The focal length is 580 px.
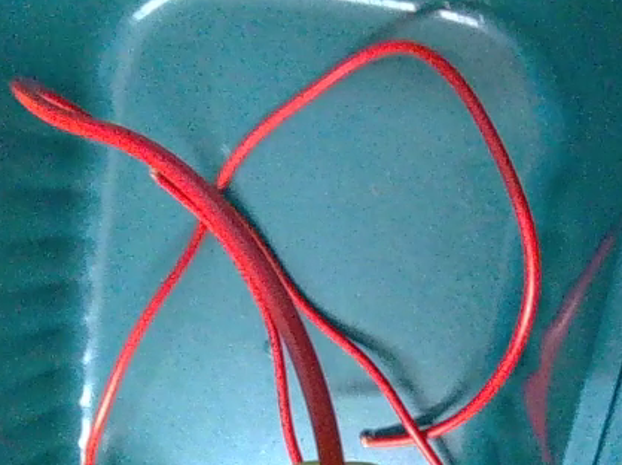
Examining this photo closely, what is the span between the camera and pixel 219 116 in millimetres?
182

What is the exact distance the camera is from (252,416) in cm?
19.1

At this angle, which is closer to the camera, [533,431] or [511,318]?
[533,431]

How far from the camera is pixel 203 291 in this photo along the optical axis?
0.625ft

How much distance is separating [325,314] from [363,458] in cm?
4.8

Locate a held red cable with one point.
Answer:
(256, 263)

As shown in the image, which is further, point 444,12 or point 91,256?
point 91,256

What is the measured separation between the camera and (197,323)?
19.2 centimetres

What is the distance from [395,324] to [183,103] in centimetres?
9.4

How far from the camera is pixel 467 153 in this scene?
0.533 feet

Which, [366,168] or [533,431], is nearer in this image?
[533,431]

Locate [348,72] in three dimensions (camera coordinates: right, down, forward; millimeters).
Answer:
(11, -45, 169)

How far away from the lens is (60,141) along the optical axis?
0.594ft

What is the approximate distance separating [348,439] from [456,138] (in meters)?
0.098

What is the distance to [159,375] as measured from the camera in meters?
0.198

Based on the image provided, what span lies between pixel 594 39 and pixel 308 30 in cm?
8.2

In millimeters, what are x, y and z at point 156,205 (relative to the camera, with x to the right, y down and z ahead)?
(-50, -8, 191)

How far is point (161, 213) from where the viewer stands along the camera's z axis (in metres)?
0.191
